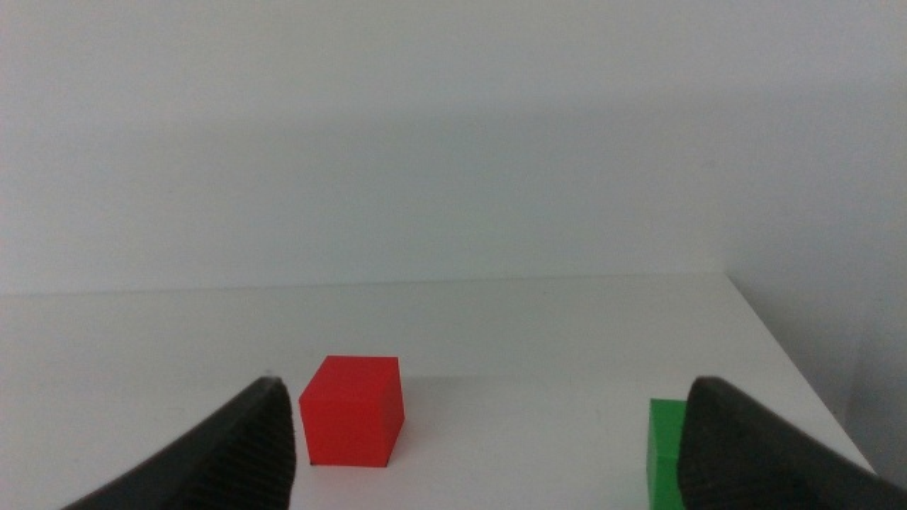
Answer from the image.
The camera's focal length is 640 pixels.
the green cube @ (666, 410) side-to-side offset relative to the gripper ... right by 108 mm
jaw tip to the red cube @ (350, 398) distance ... 283 mm
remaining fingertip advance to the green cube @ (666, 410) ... 198 mm
